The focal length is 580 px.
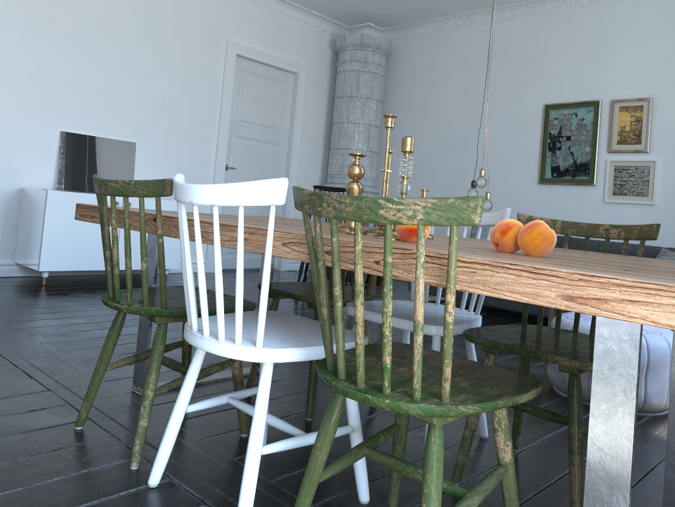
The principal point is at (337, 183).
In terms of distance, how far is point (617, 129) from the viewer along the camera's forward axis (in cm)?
541

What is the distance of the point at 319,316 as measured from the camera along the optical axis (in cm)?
127

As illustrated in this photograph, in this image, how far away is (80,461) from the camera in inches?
65.3

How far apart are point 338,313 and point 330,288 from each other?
1349 mm

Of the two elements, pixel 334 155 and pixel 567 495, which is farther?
pixel 334 155

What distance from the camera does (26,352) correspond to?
2.65m

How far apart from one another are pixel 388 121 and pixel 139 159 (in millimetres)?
4077

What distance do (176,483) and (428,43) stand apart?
6.15 metres

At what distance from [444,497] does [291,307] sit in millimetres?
2897

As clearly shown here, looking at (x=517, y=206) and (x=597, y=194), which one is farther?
(x=517, y=206)

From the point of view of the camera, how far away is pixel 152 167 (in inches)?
221

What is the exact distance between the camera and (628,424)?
107 centimetres

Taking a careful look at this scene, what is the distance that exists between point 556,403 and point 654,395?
0.41 m

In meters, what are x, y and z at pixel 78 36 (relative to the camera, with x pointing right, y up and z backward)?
(-2.26, 1.28, -5.06)

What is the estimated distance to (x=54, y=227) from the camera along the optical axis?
174 inches

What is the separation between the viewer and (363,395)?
1091 millimetres

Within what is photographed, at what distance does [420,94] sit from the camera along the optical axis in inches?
276

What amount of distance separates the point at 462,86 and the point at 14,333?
202 inches

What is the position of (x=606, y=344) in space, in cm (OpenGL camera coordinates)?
(51, -31, -111)

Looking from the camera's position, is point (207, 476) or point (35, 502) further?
point (207, 476)

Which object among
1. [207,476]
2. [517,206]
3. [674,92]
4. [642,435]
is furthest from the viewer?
[517,206]

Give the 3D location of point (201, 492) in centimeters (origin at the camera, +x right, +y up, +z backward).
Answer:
(-36, -82, -154)

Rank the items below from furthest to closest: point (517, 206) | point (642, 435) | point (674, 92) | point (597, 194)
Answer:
1. point (517, 206)
2. point (597, 194)
3. point (674, 92)
4. point (642, 435)
